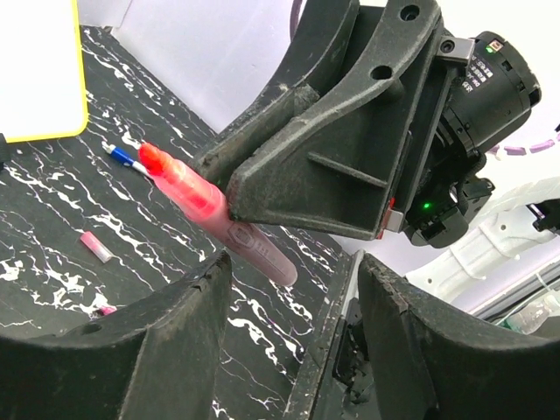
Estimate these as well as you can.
If I'm looking through this camera, how far away is the surface at 66,56 (inches)?
Answer:
18.8 inches.
If I'm looking through this camera, how far away is the surface at 139,185 (inches)?
Answer:
22.0 inches.
If I'm looking through this camera, how far away is the surface at 101,348 (inches)?
Answer:
2.2 inches.
If I'm looking through this camera, how far away is the surface at 251,31 (inches)?
Answer:
30.7 inches.
If I'm looking through this camera, how far away is the surface at 363,115 (inches)?
Answer:
5.8 inches.
If I'm looking through this camera, how far away is the surface at 146,324 (inches)?
Answer:
3.1 inches.
What's the distance from my viewpoint to the surface at 17,119 (inches)?
Answer:
17.2 inches.
What's the straight distance from the surface at 146,324 over to the surface at 363,115 (inches)?
Answer:
4.3 inches.
